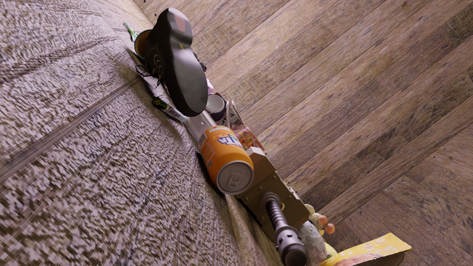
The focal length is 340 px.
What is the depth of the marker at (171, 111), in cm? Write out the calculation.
Opposite edges: (152, 99), (186, 121)
Physical size across the line of sight ~ 8.1 cm
Size in pixels = sqrt((186 - 152)**2 + (121 - 99)**2) = 40 px
Depth = focal length * physical size / size in pixels = 340 * 8.1 / 40 = 68.8 cm
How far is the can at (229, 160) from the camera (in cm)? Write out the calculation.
Opposite edges: (206, 129), (244, 191)
Physical size across the line of sight ~ 13.6 cm
Size in pixels = sqrt((244 - 206)**2 + (191 - 129)**2) = 73 px
Depth = focal length * physical size / size in pixels = 340 * 13.6 / 73 = 63.3 cm
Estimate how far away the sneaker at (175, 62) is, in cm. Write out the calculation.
Opposite edges: (161, 13), (195, 116)
Physical size across the line of sight ~ 23.1 cm
Size in pixels = sqrt((195 - 161)**2 + (116 - 13)**2) = 108 px
Depth = focal length * physical size / size in pixels = 340 * 23.1 / 108 = 72.7 cm
